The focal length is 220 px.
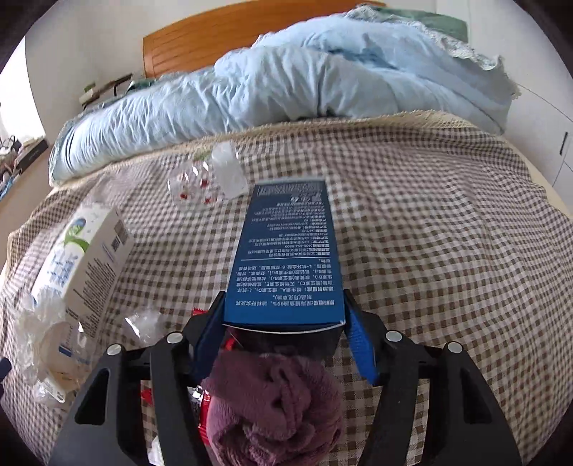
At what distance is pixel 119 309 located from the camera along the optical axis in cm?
17.8

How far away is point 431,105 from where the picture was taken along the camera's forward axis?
0.880 ft

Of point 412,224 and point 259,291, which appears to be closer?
point 259,291

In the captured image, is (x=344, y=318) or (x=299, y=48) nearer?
(x=344, y=318)

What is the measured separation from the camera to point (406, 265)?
17.7cm

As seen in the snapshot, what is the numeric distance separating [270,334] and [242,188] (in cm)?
19.2

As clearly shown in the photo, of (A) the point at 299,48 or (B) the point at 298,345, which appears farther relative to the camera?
(A) the point at 299,48

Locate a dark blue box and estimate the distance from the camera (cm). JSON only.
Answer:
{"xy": [287, 251], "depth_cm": 12.1}

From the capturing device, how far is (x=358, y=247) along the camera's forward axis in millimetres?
196

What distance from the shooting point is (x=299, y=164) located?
28.4cm

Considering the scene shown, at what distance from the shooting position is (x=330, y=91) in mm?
277

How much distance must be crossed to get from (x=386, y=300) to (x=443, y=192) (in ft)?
0.618

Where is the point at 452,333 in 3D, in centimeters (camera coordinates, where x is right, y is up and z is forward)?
(13.6, -7.8, 12.8)

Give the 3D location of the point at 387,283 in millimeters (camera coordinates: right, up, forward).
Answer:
(86, -38, 169)

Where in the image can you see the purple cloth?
(272, 405)

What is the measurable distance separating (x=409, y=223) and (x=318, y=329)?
6.83 inches

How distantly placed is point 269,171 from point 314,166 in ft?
0.196

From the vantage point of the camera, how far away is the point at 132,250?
23.5 cm

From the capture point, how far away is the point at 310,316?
95mm
